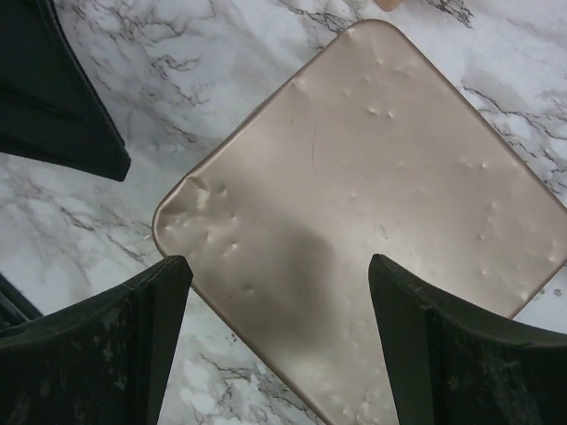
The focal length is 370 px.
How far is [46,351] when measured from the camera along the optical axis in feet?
0.21

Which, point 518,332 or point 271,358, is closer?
point 518,332

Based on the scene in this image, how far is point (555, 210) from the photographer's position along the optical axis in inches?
7.93

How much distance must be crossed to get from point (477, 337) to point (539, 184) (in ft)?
0.59

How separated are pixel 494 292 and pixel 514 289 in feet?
0.04

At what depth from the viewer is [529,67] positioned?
266mm

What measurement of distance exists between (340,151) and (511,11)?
7.68 inches

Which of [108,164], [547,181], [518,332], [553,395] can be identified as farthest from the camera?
[547,181]

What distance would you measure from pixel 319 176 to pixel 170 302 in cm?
10.7

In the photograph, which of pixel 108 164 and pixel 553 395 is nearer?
pixel 553 395

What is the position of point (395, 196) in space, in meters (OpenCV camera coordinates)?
(0.062, -0.009, 0.201)

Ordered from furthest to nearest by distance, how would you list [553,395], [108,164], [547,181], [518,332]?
[547,181] > [108,164] > [518,332] > [553,395]

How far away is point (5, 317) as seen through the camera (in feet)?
0.90

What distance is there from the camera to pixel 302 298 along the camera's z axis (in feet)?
0.65

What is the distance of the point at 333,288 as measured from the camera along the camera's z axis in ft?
0.66

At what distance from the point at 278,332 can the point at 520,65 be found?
0.26 m

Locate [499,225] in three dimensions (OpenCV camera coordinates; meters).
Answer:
(0.122, 0.007, 0.201)

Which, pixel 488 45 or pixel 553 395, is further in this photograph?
pixel 488 45

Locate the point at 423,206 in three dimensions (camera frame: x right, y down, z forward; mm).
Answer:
(78, -3, 201)

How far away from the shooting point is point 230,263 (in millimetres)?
198

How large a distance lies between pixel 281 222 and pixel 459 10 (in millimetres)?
218

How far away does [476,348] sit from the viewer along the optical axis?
61mm

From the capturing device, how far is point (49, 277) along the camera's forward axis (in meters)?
0.27
